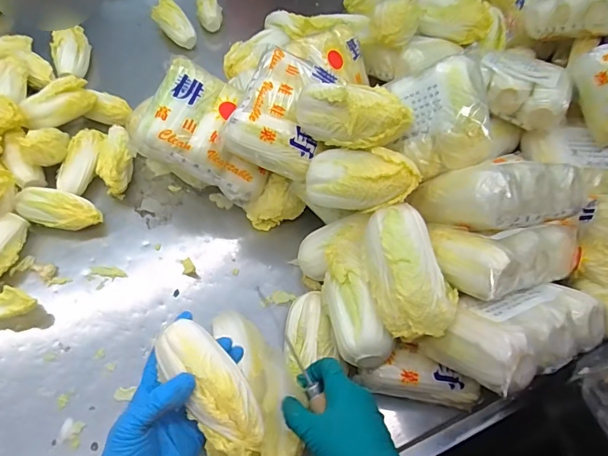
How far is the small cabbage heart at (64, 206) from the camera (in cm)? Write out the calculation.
Edge pixels: (14, 200), (103, 218)
True size ≈ 13.0 cm
Size in the image = √((103 − 14)² + (218 − 200)²) = 91 px
Focal length ≈ 430 px
Depth = focal length × true size ÷ size in the image = 430 × 13.0 ÷ 91 = 61.4 cm
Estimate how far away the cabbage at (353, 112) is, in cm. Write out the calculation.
Edge pixels: (294, 112), (413, 121)
True size ≈ 14.0 cm
Size in the image = √((413 − 294)² + (121 − 112)²) = 119 px
Depth = focal length × true size ÷ size in the image = 430 × 14.0 ÷ 119 = 50.6 cm
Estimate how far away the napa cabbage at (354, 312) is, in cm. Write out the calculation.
Edge pixels: (328, 268), (375, 367)
True size ≈ 12.4 cm
Size in the image = √((375 − 328)² + (367 − 268)²) = 110 px
Depth = focal length × true size ÷ size in the image = 430 × 12.4 ÷ 110 = 48.5 cm
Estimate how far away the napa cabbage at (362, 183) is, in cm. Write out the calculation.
Edge pixels: (304, 183), (421, 178)
True size ≈ 13.8 cm
Size in the image = √((421 − 304)² + (183 − 178)²) = 117 px
Depth = focal length × true size ÷ size in the image = 430 × 13.8 ÷ 117 = 50.7 cm
